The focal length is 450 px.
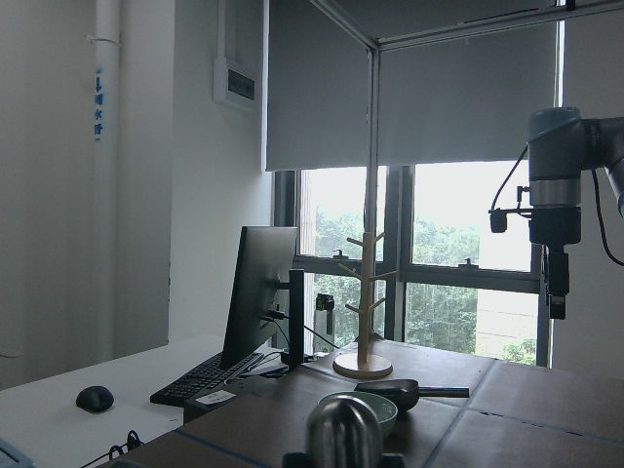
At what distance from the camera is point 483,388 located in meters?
1.02

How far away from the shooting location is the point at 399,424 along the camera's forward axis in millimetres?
822

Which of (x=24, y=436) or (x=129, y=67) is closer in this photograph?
(x=24, y=436)

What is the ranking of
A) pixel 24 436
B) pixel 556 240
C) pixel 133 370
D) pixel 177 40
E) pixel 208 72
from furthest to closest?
pixel 208 72
pixel 177 40
pixel 133 370
pixel 24 436
pixel 556 240

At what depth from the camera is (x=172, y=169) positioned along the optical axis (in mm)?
2266

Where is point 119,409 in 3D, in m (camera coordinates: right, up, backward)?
(-0.457, -0.408, -1.071)

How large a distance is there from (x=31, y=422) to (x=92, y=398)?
0.421 ft

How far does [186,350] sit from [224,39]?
1750 millimetres

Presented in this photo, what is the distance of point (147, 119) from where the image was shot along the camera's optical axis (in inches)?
91.22

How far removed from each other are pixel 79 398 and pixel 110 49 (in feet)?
6.17

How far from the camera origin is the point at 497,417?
2.831 ft

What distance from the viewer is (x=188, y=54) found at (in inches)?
90.93

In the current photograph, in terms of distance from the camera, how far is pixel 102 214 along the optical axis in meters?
2.39

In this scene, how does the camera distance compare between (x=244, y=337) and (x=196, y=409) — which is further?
(x=244, y=337)

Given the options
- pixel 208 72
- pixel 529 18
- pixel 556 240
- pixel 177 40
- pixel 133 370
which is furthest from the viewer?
pixel 208 72

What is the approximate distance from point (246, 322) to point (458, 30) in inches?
38.74

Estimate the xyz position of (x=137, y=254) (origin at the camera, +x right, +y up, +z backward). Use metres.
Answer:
(-0.922, -0.097, -2.396)

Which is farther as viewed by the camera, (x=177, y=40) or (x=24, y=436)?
(x=177, y=40)

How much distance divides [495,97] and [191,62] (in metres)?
1.56

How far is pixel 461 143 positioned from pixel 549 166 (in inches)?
68.49

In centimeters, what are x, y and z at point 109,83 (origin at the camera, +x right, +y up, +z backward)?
(-104.1, 78.8, -232.5)

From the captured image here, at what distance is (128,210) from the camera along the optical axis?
7.916 feet

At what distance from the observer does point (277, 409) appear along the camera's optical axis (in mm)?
874
